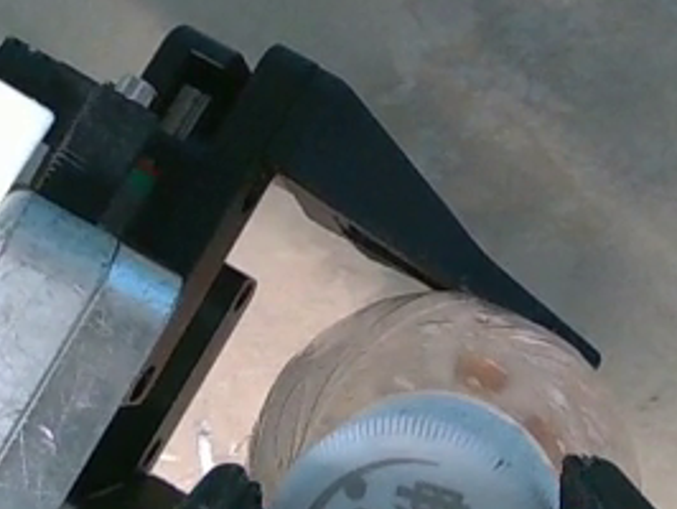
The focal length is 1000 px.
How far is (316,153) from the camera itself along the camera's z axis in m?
0.186

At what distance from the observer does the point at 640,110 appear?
1.172 feet

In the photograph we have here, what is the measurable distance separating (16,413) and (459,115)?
0.268 m

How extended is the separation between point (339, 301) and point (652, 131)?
0.426ft

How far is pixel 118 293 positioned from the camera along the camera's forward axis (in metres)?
0.125

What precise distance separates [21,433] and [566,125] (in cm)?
27.5

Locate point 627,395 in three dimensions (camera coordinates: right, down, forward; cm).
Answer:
(10.0, 4.9, 34.5)

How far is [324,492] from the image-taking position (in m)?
0.099

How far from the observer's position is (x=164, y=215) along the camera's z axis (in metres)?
0.175

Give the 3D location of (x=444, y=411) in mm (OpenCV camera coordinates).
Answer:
(10, 15, 99)

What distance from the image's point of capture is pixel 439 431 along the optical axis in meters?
0.098

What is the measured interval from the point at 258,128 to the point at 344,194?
2.0 centimetres

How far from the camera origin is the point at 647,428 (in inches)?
13.49

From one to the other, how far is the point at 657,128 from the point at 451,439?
28.5 cm

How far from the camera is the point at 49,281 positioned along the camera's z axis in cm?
12.3

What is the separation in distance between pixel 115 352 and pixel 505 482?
0.053m

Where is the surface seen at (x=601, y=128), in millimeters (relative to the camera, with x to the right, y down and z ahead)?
(97, -46, 359)

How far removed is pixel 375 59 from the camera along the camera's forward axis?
37.6 centimetres
